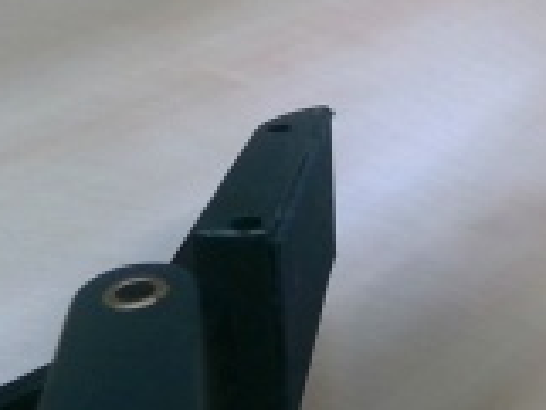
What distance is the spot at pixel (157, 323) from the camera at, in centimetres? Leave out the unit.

6.8

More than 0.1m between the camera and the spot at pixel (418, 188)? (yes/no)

Yes

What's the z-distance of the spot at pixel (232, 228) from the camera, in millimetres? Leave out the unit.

76

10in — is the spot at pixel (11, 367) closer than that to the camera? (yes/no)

Yes

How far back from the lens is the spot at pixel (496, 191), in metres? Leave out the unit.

0.135

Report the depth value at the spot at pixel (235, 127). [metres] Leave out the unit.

0.140

